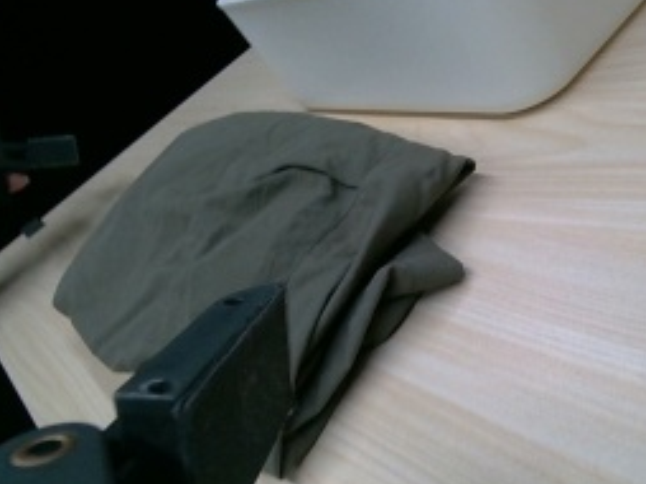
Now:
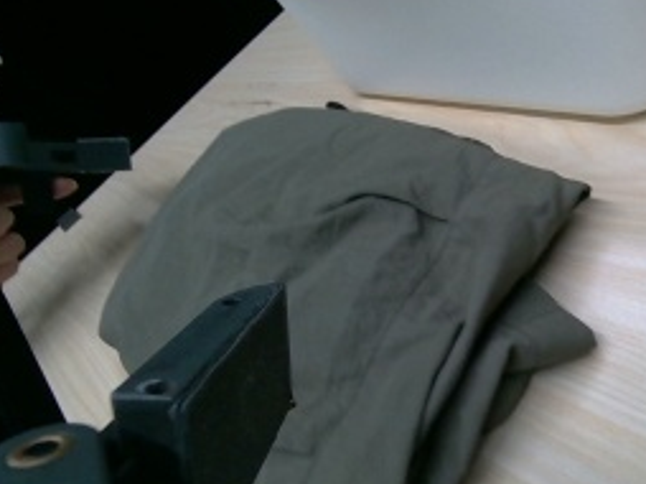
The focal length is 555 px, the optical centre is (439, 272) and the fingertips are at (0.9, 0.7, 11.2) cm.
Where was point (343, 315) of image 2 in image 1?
[262, 255]
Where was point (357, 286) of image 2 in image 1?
[275, 234]
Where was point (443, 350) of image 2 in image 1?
[338, 277]
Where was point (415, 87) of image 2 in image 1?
[352, 98]
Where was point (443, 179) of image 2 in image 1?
[356, 156]
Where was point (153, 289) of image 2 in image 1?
[106, 259]
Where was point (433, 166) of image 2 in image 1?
[349, 147]
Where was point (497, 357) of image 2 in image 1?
[379, 280]
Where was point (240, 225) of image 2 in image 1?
[184, 197]
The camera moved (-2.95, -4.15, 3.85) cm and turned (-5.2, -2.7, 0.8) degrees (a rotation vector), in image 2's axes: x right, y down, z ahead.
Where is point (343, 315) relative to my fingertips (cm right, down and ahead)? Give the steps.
Match in image 1: (262, 255)
Lens distortion: small
Corrected for the turn = (262, 255) rotated by (5.2, 2.7, -0.8) degrees = (289, 207)
Parallax in y = 207 - 315 = -108 px
Pixels from centre = 207 - 272 = -65 px
Depth = (focal length * move down - pixels from centre * move ahead) / parallax = (555 * (-4.15) - (-65) * 3.85) / (-108) = (-2303.25 - (-250.25)) / (-108) = -2053 / (-108) = 19.0 cm
Right of the camera = (x - centre x) * depth / focal length = (343 - 439) * 19.0 / 555 = -3.3 cm
Down from the camera = (y - centre y) * depth / focal length = (315 - 272) * 19.0 / 555 = 1.5 cm
Offset = (right, down, depth) - fingertips = (-3.3, 1.5, 19.0) - (0.9, 0.7, 11.2) = (-4.2, 0.8, 7.8) cm
Would the fingertips close on that exact spot? no
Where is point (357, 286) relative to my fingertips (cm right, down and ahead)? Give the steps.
Match in image 1: (275, 234)
Lens distortion: small
Corrected for the turn = (275, 234) rotated by (5.2, 2.7, -0.8) degrees = (301, 186)
Parallax in y = 186 - 286 = -100 px
Pixels from centre = 186 - 272 = -86 px
Depth = (focal length * move down - pixels from centre * move ahead) / parallax = (555 * (-4.15) - (-86) * 3.85) / (-100) = (-2303.25 - (-331.1)) / (-100) = -1972.15 / (-100) = 19.7 cm
Right of the camera = (x - centre x) * depth / focal length = (357 - 439) * 19.7 / 555 = -2.9 cm
Down from the camera = (y - centre y) * depth / focal length = (286 - 272) * 19.7 / 555 = 0.5 cm
Offset = (right, down, depth) - fingertips = (-2.9, 0.5, 19.7) - (0.9, 0.7, 11.2) = (-3.8, -0.2, 8.5) cm
Would the fingertips close on that exact spot? no
